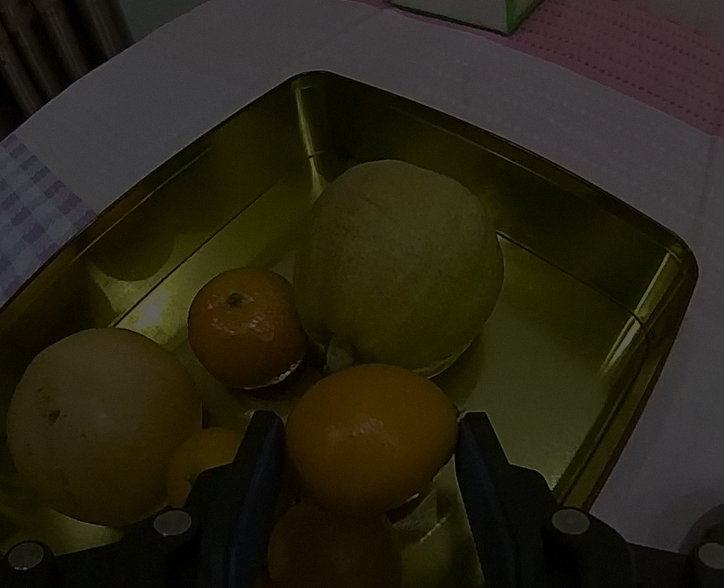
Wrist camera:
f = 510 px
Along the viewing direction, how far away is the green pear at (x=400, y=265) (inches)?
5.1
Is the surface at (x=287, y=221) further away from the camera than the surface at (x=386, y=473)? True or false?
True.
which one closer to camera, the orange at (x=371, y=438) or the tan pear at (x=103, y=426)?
orange
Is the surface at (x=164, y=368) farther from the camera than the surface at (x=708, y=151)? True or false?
False.
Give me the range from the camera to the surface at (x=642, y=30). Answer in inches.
11.8
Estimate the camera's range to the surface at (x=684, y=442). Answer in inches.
5.8
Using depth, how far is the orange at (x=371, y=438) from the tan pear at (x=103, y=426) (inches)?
3.2
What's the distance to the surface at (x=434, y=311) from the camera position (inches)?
5.3
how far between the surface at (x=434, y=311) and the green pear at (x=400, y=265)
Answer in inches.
0.6
